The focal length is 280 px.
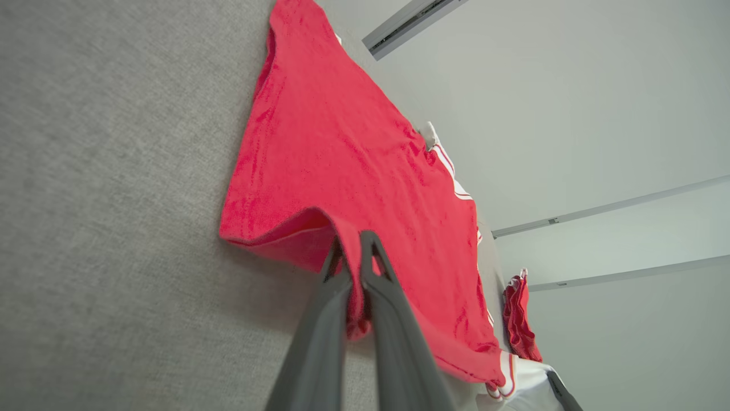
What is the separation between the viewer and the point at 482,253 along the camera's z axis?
0.521m

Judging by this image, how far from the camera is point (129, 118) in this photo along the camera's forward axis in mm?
119

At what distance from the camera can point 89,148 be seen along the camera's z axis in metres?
0.106

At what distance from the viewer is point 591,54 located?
0.656 metres

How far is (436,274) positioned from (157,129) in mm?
285

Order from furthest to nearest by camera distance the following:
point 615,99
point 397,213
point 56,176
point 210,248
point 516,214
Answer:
point 516,214 > point 615,99 > point 397,213 > point 210,248 > point 56,176

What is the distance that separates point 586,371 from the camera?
3.325 feet

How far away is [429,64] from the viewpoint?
73.1 cm

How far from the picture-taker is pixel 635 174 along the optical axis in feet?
3.112

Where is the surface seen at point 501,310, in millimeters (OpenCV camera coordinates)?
(265, 181, 539)

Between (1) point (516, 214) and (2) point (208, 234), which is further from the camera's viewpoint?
(1) point (516, 214)

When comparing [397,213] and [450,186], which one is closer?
[397,213]

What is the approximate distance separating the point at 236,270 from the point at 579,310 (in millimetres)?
1424

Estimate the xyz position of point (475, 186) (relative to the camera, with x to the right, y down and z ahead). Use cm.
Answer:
(43.8, -12.2, 110.5)

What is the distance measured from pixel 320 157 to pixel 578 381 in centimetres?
133.8

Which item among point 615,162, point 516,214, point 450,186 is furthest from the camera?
point 516,214

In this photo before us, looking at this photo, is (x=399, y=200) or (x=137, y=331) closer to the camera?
(x=137, y=331)

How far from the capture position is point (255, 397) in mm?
137

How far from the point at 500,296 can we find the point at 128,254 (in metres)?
0.598

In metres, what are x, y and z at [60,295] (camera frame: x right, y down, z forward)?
(-0.108, 0.027, 0.092)

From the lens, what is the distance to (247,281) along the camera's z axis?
0.482ft

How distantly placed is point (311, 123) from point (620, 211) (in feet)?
4.644

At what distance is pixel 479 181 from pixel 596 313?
0.717 m
